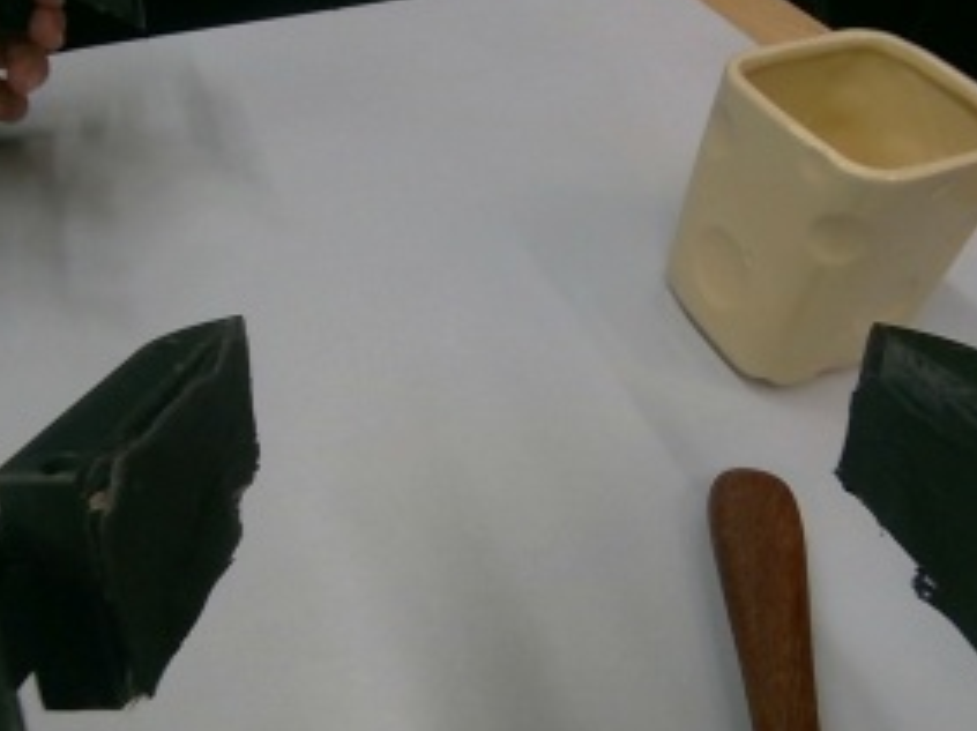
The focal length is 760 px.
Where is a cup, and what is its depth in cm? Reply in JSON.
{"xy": [843, 213], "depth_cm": 23.5}
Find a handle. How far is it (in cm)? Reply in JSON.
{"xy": [757, 535], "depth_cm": 24.4}
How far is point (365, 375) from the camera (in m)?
0.306
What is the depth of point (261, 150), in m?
0.407
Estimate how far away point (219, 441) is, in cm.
8.3
